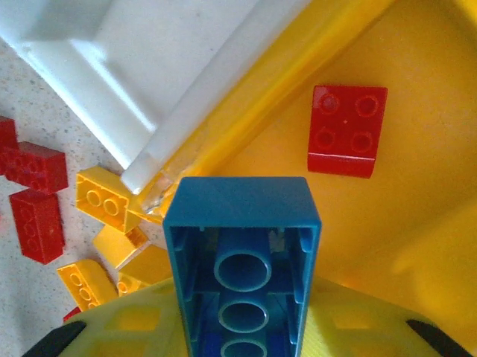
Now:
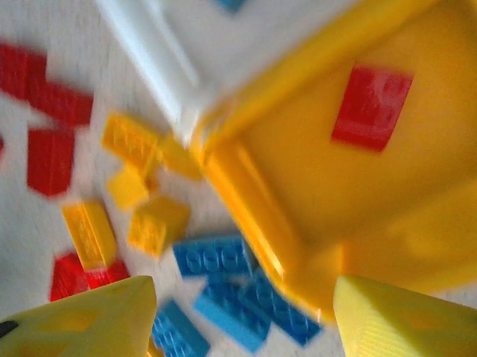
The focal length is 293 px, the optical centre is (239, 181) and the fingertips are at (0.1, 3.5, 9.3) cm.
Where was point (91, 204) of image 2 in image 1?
[87, 262]
